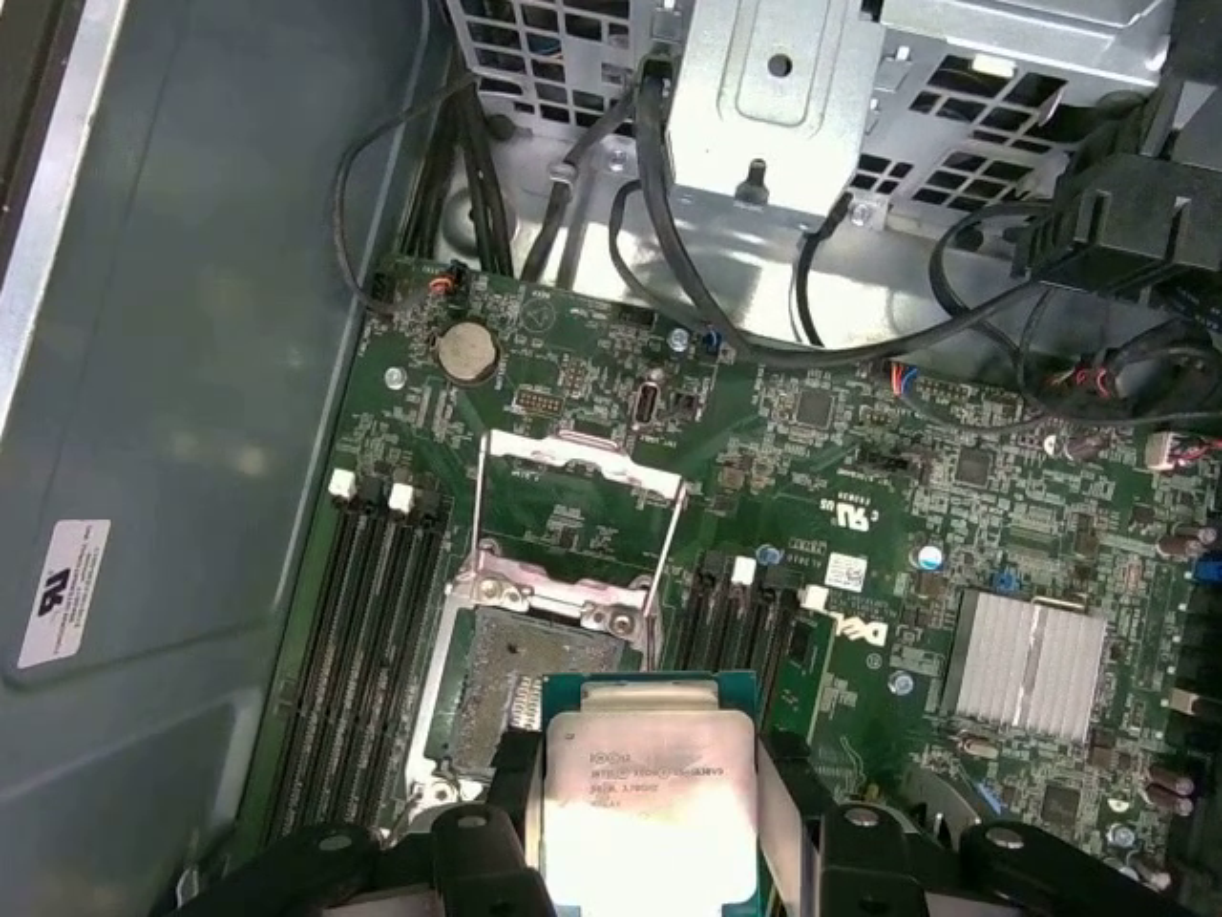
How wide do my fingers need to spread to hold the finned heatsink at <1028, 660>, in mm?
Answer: Approximately 46 millimeters.
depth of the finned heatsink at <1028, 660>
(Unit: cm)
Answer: Approximately 24.7 centimeters.
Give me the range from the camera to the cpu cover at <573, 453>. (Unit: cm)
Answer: Approximately 26.5 centimeters.
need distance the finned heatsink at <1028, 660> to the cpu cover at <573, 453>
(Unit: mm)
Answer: Approximately 166 millimeters.
